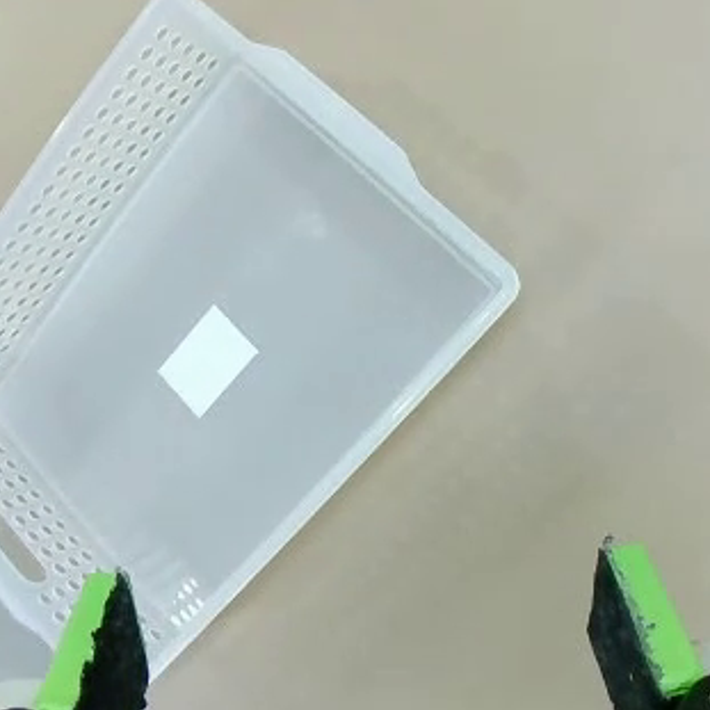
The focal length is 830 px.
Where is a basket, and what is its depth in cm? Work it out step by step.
Position in the image: (30, 259)
Endpoints: (10, 198), (330, 497)
Size in pixels = √((330 - 10)² + (497 - 198)²) = 438 px
Physical size ≈ 21.3 cm
Distance = focal length · physical size / size in pixels = 830 · 21.3 / 438 = 40.4 cm
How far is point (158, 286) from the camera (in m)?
0.440
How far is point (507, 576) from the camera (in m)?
0.382
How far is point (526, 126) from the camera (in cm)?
37.6
